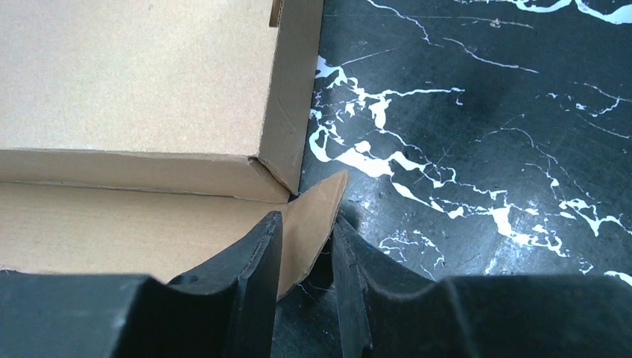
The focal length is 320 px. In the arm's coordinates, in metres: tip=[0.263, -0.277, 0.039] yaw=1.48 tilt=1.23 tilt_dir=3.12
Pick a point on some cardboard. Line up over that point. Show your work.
Cardboard: pixel (156, 89)
Going straight down, the gripper lands at: (305, 220)
Error right in the picture: about -0.058 m
Error up in the picture: about 0.052 m
Picture right, in the arm's axes = (cos(yaw), sin(yaw)) = (cos(1.48), sin(1.48)) = (0.091, 0.996)
Picture up, in the arm's axes = (-sin(yaw), cos(yaw)) = (-0.996, 0.091)
Move = error right * picture right + error up * picture up = -0.058 * (0.091, 0.996) + 0.052 * (-0.996, 0.091) = (-0.057, -0.053) m
Goal = tip + move = (0.263, -0.277) + (-0.057, -0.053) = (0.206, -0.330) m
Distance to move = sqrt((-0.057)^2 + (-0.053)^2) = 0.078 m
Already lined up (within 0.02 m)? 0.078 >= 0.02, so no
